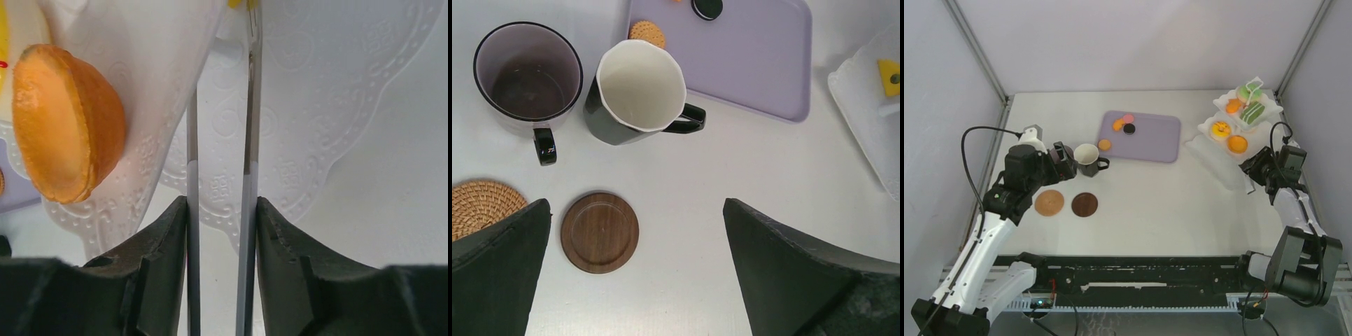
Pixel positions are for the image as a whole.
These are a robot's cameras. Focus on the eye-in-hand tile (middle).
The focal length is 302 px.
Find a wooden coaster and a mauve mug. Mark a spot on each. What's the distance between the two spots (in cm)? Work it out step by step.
Wooden coaster: pixel (600, 232), depth ~ 33.9 cm
Mauve mug: pixel (528, 77), depth ~ 32.9 cm
Difference across the image ~ 18.9 cm
Depth difference = 33.9 - 32.9 = 1.0 cm
Distance = sqrt(difference across the image**2 + depth difference**2) = sqrt(18.9**2 + 1.0**2) = 18.9 cm
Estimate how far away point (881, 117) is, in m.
0.540
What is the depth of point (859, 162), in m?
0.510
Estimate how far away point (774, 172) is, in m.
0.443
